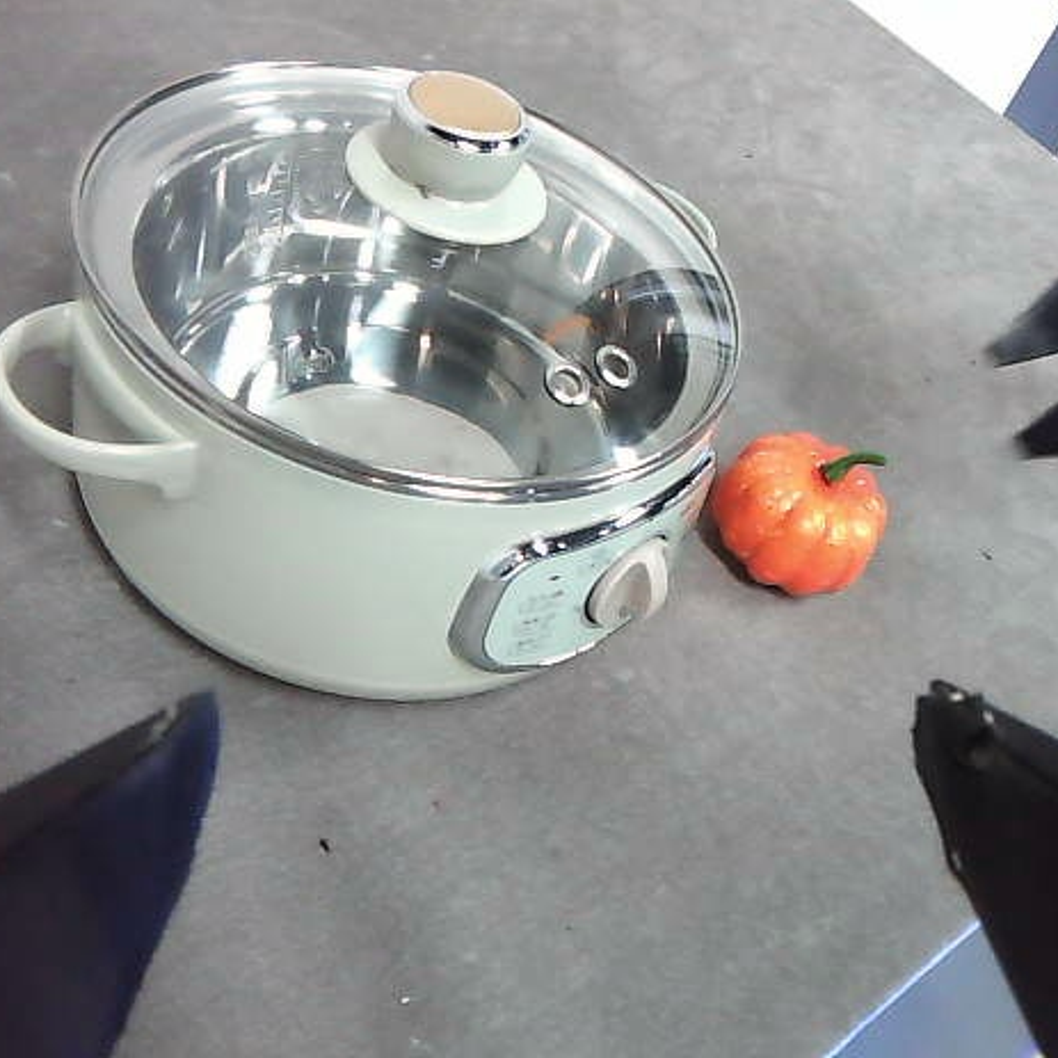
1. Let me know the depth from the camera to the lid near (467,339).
The depth of the lid near (467,339) is 49.5 centimetres.
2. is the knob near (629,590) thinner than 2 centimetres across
No
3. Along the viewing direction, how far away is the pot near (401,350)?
The camera sees the pot near (401,350) at a depth of 50.1 centimetres.
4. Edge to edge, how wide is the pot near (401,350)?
The width of the pot near (401,350) is 22.6 centimetres.
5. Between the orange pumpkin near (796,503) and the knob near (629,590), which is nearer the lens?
Between the knob near (629,590) and the orange pumpkin near (796,503), the one that comes first in depth is the knob.
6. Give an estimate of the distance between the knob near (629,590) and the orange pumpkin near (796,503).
The real-world distance between the knob near (629,590) and the orange pumpkin near (796,503) is approximately 14.7 centimetres.
